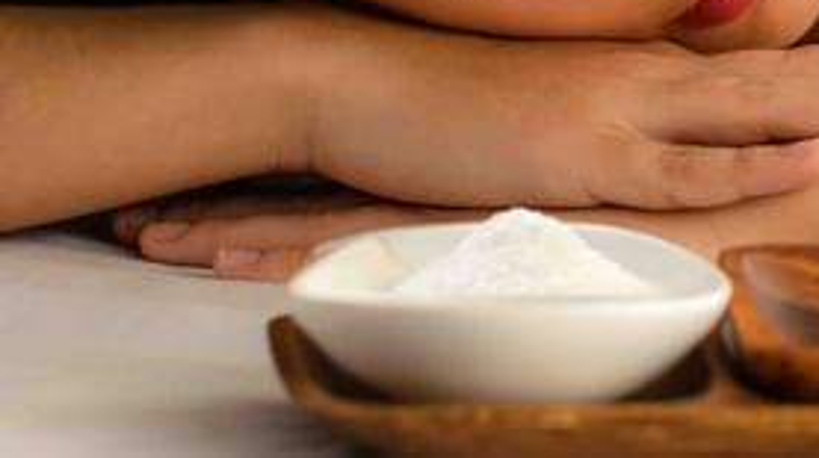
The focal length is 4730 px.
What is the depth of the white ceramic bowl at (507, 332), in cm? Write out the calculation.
Opposite edges: (289, 313), (724, 313)
Physical span ≈ 8.8 cm
Span in pixels = 724 - 289 = 435 px
Depth = focal length × physical span / span in pixels = 4730 × 8.8 / 435 = 95.7 cm
